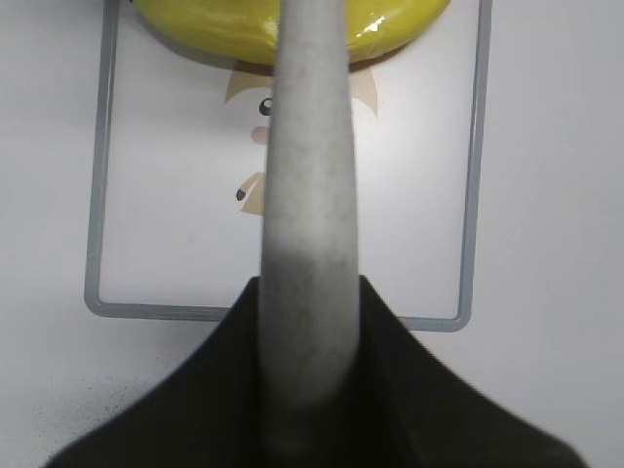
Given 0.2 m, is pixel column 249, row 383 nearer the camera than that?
Yep
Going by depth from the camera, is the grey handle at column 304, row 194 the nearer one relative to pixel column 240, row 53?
Yep
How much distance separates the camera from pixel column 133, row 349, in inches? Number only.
11.0
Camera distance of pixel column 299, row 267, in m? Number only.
0.082
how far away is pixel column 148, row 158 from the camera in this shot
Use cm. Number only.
27.4
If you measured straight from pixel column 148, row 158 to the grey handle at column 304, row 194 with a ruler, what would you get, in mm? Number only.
214
